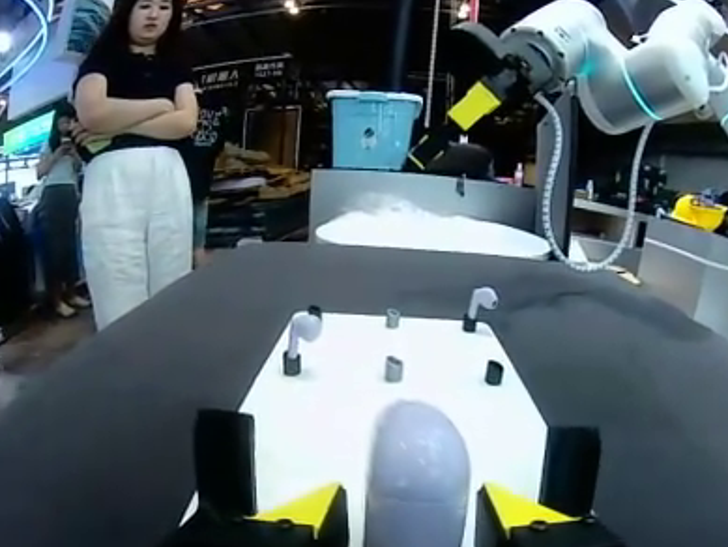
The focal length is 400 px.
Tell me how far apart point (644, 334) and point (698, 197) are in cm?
195.5

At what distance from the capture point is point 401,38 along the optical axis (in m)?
2.522

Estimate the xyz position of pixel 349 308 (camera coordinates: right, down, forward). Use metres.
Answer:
(-0.014, 0.032, 0.363)

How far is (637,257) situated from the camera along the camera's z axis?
2.164 metres

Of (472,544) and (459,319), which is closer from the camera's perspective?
(472,544)

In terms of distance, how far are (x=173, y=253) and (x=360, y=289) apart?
2.745 ft

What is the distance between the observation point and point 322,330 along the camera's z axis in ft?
0.940

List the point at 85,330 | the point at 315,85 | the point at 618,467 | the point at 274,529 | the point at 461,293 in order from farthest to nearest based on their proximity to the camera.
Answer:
the point at 315,85
the point at 85,330
the point at 461,293
the point at 618,467
the point at 274,529

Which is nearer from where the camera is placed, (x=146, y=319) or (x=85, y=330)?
(x=146, y=319)

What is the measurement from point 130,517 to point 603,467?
20.8 cm

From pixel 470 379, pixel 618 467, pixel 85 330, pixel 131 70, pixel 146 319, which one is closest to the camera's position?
pixel 618 467

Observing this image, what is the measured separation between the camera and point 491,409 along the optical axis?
7.40 inches

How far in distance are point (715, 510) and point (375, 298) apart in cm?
33.7

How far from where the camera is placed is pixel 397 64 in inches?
101.22

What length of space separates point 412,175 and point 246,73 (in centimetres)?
537.2

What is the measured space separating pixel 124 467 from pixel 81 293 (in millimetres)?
3142

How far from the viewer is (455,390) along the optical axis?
0.678ft

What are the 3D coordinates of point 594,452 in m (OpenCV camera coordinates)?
(0.069, 0.052, 0.094)

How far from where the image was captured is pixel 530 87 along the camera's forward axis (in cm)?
34.8

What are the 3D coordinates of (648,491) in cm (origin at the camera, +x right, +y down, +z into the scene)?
(12.6, 9.3, 12.1)

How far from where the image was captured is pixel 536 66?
1.171ft

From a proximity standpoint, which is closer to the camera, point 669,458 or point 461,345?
point 669,458

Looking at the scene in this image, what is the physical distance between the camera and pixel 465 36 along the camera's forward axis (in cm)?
34.4
